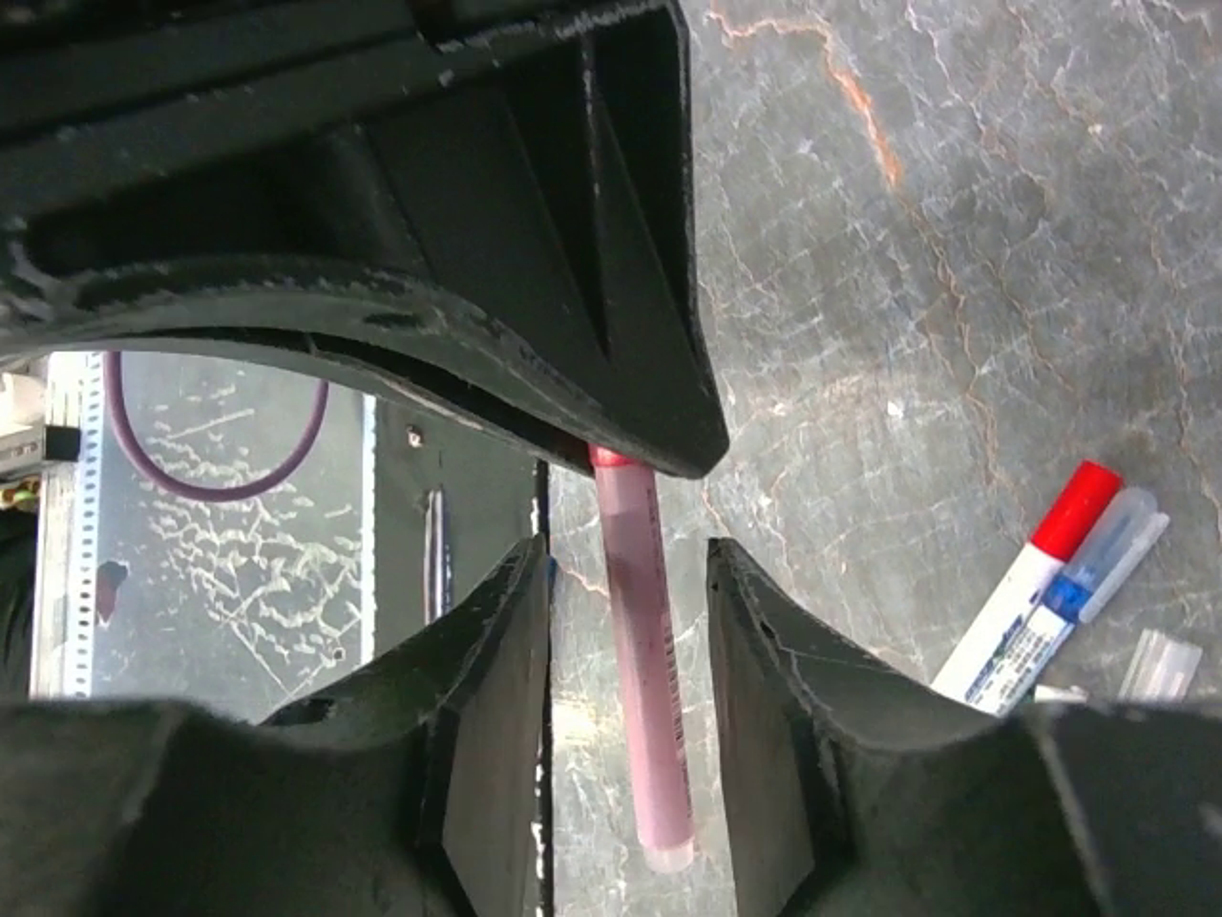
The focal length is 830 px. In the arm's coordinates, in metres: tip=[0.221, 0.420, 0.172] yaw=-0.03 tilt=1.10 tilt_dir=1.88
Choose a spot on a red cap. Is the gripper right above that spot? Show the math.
Red cap: pixel (1095, 486)
Spot straight below the gripper: (631, 554)
Offset right in the picture ≈ 0.062 m
Offset up in the picture ≈ 0.020 m
Picture right, in the arm's axes = (cos(yaw), sin(yaw)) = (cos(-0.03), sin(-0.03)) = (1.000, -0.030)
Picture up, in the arm's axes = (-sin(yaw), cos(yaw)) = (0.030, 1.000)
Move = offset right × picture right + offset up × picture up = 0.062 × (1.000, -0.030) + 0.020 × (0.030, 1.000) = (0.063, 0.018) m
Goal = tip + move = (0.221, 0.420) + (0.063, 0.018) = (0.284, 0.438) m
Distance to move = √(0.063² + 0.018²) = 0.066 m
Lined up (within 0.02 m)? 0.066 ≥ 0.02, so no
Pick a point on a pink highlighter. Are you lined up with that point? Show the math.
Pink highlighter: pixel (627, 488)
Spot straight below the gripper: (631, 554)
Offset right in the picture ≈ 0.002 m
Offset up in the picture ≈ 0.012 m
Picture right, in the arm's axes = (cos(yaw), sin(yaw)) = (cos(-0.03), sin(-0.03)) = (1.000, -0.030)
Picture up, in the arm's axes = (-sin(yaw), cos(yaw)) = (0.030, 1.000)
Move = offset right × picture right + offset up × picture up = 0.002 × (1.000, -0.030) + 0.012 × (0.030, 1.000) = (0.002, 0.012) m
Goal = tip + move = (0.221, 0.420) + (0.002, 0.012) = (0.223, 0.432) m
Distance to move = √(0.002² + 0.012²) = 0.012 m
Lined up (within 0.02 m)? 0.012 < 0.02, so yes
